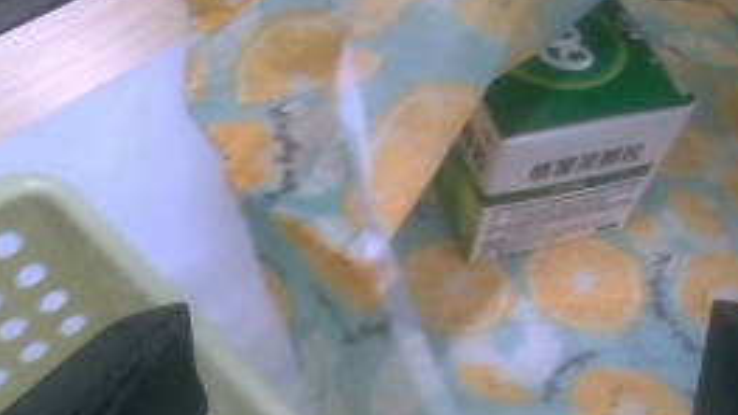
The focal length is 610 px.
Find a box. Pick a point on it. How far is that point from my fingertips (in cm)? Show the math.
Where the fingertips would meet: at (442, 329), depth ≈ 11.2 cm
Box: at (579, 127), depth ≈ 20.7 cm
Forward = object depth - fingertip depth = 20.7 - 11.2 = 9.5 cm
Right of the fingertips ≈ 5.6 cm
Down from the fingertips ≈ -6.3 cm
Distance = √(forward² + right² + down²) = √(9.5² + 5.6² + (-6.3)²) = 12.7 cm
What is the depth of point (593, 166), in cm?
22.6
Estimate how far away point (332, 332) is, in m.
0.189
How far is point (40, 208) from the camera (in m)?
0.176
